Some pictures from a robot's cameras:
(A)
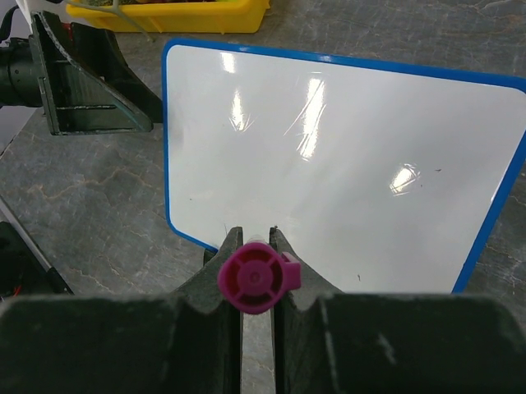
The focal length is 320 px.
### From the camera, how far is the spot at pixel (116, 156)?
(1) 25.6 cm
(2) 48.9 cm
2

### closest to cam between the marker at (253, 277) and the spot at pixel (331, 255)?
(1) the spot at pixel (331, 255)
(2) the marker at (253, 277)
2

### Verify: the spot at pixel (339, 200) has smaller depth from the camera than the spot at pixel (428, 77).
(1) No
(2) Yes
1

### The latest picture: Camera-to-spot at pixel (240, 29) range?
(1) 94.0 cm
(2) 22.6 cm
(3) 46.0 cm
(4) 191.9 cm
3

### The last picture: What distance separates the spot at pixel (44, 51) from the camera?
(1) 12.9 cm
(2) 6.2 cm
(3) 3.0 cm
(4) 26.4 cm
4

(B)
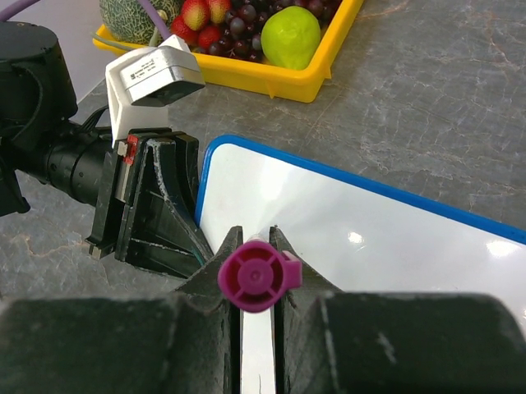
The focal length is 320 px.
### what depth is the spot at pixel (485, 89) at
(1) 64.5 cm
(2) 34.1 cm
2

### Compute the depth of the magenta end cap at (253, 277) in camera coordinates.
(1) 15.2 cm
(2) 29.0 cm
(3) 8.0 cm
3

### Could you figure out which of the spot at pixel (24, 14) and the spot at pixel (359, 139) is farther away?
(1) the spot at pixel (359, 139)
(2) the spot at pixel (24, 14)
2

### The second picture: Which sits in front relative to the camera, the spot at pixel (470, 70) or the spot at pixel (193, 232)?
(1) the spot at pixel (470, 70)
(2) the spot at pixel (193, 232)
2

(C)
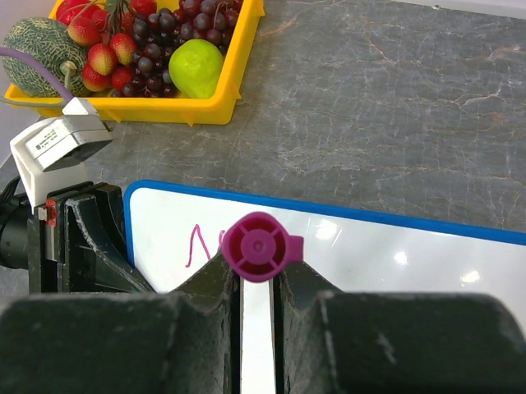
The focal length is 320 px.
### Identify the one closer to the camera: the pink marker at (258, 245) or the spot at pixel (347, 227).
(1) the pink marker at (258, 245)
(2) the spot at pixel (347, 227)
1

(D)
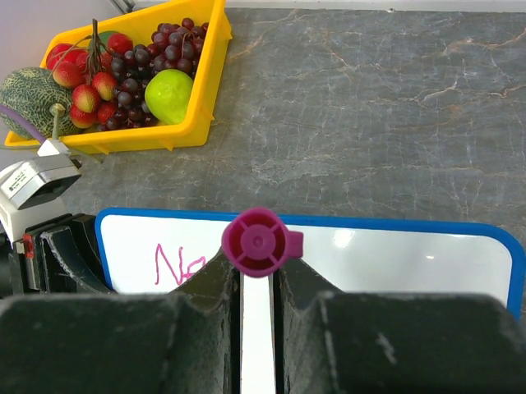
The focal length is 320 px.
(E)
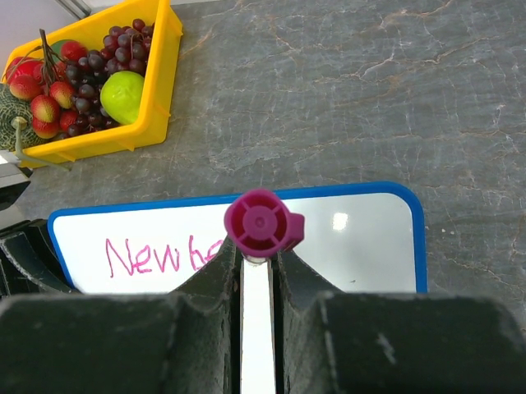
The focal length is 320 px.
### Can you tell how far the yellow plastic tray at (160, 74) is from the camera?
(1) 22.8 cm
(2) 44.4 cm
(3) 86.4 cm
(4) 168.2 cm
2

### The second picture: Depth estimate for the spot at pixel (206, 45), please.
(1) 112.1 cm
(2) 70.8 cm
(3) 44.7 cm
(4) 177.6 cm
3

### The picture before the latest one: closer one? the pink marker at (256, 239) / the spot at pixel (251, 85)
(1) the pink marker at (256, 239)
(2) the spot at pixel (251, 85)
1

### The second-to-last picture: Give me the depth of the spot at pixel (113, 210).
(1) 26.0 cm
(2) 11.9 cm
1

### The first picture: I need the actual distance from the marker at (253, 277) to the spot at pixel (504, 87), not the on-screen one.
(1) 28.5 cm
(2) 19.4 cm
2

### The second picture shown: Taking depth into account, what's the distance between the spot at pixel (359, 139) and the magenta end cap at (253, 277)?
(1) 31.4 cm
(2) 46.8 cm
1

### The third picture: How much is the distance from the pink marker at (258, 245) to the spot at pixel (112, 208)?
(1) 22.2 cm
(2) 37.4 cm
1

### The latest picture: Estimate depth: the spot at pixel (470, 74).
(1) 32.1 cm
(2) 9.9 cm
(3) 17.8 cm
1

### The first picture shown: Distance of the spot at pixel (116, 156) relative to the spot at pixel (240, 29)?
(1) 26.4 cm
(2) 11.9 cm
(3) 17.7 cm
1

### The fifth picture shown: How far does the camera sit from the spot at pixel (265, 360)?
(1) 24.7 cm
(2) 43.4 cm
1

